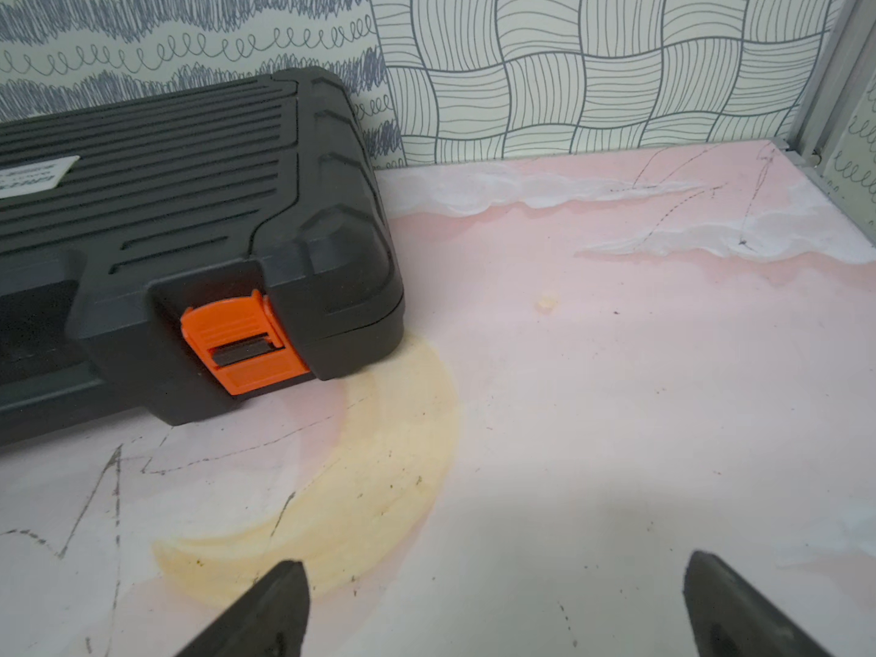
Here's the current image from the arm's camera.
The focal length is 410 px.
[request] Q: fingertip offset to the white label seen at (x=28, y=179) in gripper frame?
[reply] 27.2cm to the left, then 6.3cm up, then 18.8cm forward
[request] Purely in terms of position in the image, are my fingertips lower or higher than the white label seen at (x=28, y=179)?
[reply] lower
